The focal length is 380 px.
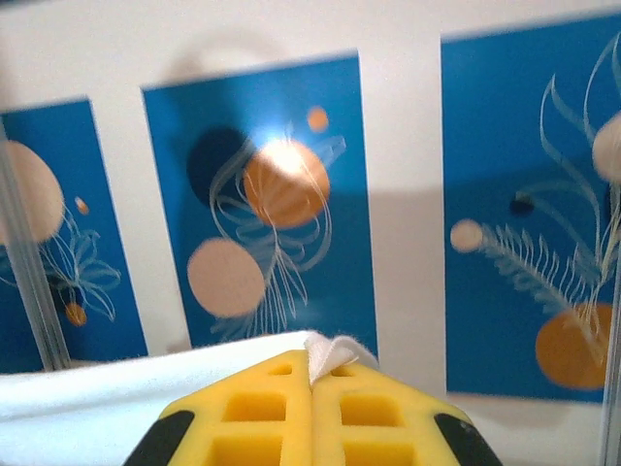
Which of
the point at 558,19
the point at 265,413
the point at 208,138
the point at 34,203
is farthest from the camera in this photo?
the point at 34,203

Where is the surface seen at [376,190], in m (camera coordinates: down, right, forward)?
(-0.072, 0.116, 0.649)

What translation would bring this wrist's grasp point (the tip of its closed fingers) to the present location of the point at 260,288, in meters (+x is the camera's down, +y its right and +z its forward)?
(0.077, -0.097, 0.668)

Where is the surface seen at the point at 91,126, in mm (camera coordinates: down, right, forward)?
(-216, -440, 768)

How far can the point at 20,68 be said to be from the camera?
776 mm

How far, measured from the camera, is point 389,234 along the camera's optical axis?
2.175 ft

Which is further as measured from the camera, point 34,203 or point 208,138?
point 34,203

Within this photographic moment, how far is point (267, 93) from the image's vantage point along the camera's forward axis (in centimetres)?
65.5

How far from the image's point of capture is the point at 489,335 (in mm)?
661

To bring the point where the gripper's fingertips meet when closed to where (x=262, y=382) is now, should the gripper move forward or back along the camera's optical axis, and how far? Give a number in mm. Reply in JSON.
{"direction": "back", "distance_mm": 20}

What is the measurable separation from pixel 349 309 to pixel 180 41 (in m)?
0.574

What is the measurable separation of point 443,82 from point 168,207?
0.555 m

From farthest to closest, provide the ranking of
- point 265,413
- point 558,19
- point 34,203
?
point 34,203 → point 558,19 → point 265,413

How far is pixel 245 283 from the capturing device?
76.9 centimetres

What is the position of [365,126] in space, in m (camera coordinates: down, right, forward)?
(-0.175, 0.093, 0.626)

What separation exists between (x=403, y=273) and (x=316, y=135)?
0.284 m

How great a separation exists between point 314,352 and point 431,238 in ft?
1.951

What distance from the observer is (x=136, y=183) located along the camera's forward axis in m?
0.775

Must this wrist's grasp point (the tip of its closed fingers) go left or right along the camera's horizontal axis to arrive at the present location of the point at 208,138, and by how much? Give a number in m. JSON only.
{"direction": "left", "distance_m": 0.188}

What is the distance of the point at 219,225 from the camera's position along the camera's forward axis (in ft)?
2.457

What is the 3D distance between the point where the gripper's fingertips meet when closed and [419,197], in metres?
0.577

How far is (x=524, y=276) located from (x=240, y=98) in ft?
1.862

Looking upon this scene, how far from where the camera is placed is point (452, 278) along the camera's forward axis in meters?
0.653

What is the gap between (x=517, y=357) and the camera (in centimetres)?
65.8

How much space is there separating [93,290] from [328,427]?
3.194ft

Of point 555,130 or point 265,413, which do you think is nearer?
point 265,413
